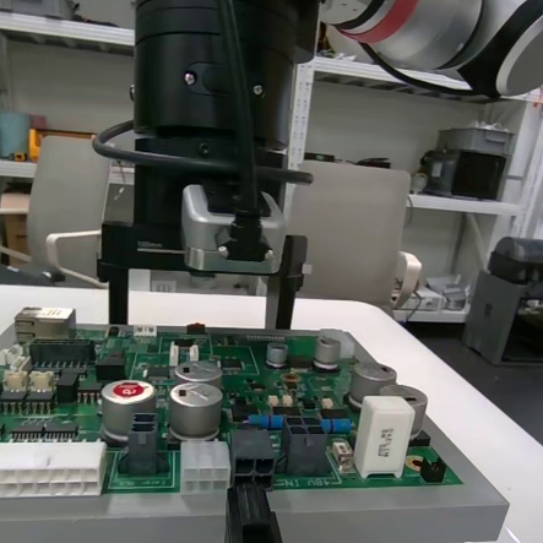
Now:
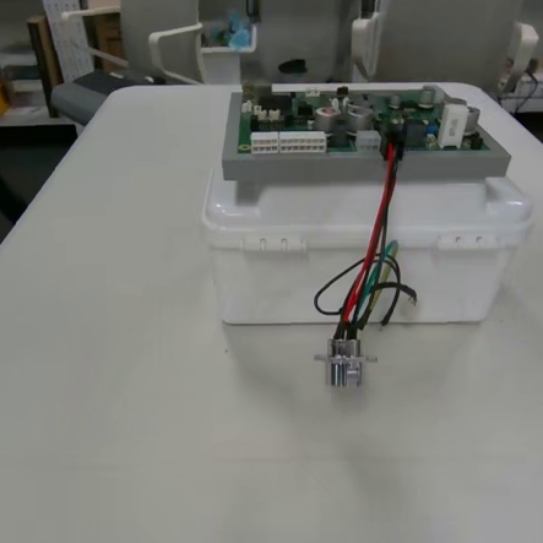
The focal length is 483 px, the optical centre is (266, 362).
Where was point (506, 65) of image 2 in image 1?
[395, 284]
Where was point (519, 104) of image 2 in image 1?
[408, 315]
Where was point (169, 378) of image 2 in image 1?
out of view
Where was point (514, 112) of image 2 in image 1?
[405, 321]
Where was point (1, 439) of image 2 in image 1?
out of view
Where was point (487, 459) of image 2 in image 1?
out of view
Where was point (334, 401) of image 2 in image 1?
out of view
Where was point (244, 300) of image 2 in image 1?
out of view
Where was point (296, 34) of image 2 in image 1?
hidden
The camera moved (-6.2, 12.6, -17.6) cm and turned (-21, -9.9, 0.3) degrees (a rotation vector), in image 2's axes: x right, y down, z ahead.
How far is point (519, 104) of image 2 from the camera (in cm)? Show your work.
In image 1: (408, 315)
Lens distortion: small
With the camera's turn undone = (408, 315) rotated by (21, 9.9, -0.3) degrees = (528, 107)
Disparity in x = 528 − 519 = 9 px, too small to triangulate
Depth ≈ 255.6 cm
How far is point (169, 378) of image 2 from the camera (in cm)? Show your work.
In image 1: out of view, so can't triangulate
Depth ≈ 37.4 cm
